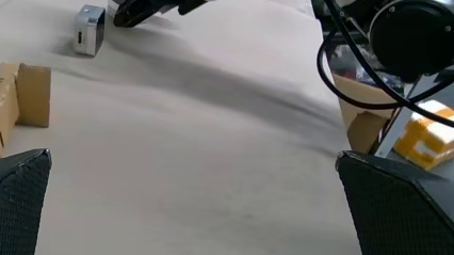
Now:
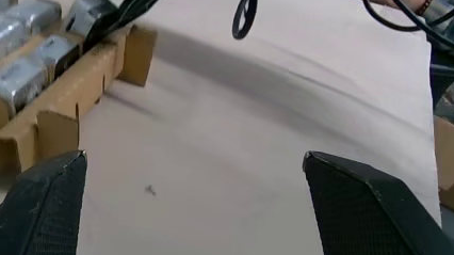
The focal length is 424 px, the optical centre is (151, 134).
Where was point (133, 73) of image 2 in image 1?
[32, 115]
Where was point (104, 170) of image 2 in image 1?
hidden
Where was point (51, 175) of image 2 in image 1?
on the gripper
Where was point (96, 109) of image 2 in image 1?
out of view
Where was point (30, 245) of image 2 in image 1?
on the gripper
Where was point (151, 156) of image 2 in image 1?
[74, 220]
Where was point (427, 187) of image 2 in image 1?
hidden
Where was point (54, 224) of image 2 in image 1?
on the gripper
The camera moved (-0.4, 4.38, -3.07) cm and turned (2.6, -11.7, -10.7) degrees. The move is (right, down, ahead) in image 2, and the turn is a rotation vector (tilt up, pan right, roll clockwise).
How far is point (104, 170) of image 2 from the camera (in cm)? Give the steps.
Match in image 1: hidden, so can't triangulate
Estimated depth ~ 27.1 cm
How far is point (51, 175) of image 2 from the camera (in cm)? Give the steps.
Match in image 1: it moves with the camera, so can't triangulate
Estimated depth ~ 8.1 cm
